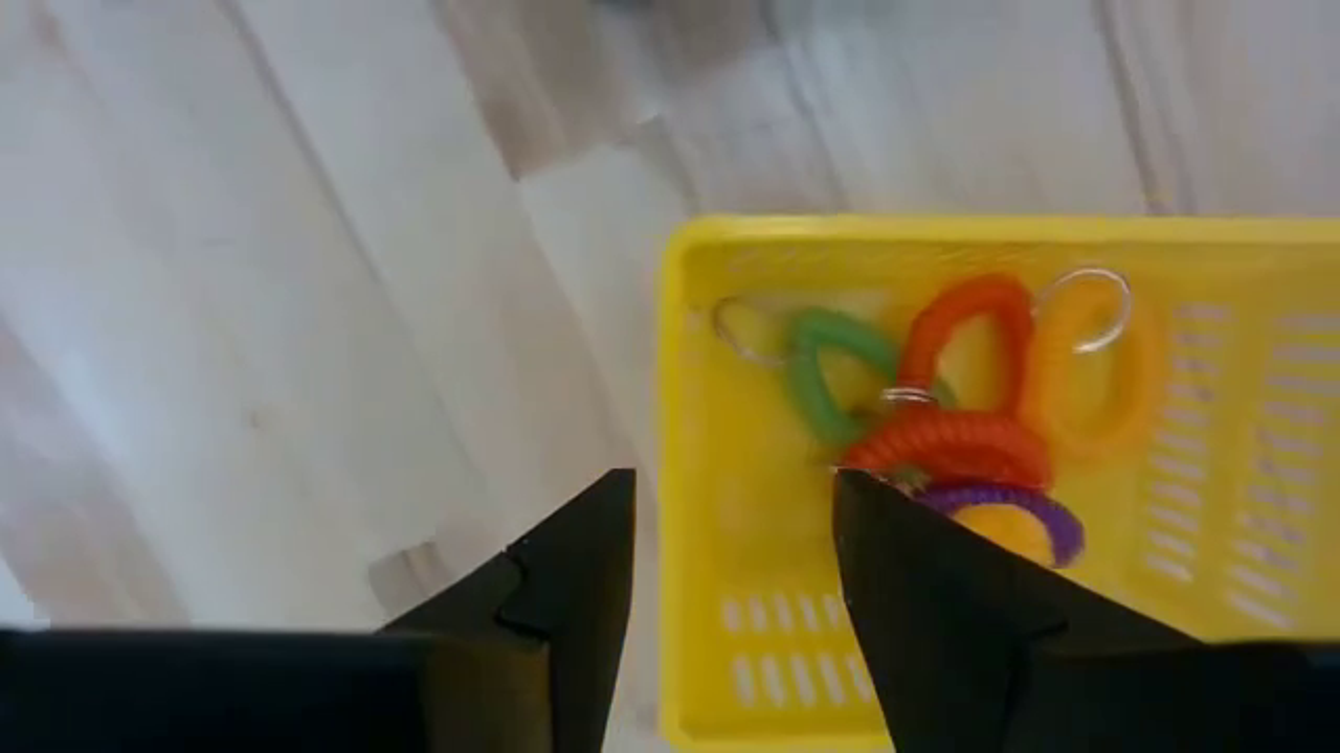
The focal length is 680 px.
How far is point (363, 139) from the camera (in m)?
0.175
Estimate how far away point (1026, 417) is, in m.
0.176
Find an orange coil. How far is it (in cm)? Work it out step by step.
Location: (970, 446)
Endpoints: (865, 440), (1048, 452)
Apparent size = sqrt((1048 - 865)^2 + (452 - 440)^2) = 183 px
Real size: about 4.5 cm
Depth = focal length * real size / apparent size = 680 * 4.5 / 183 = 16.7 cm
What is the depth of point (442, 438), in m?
0.190
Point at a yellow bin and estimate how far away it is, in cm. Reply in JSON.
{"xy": [1207, 511], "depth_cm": 18.0}
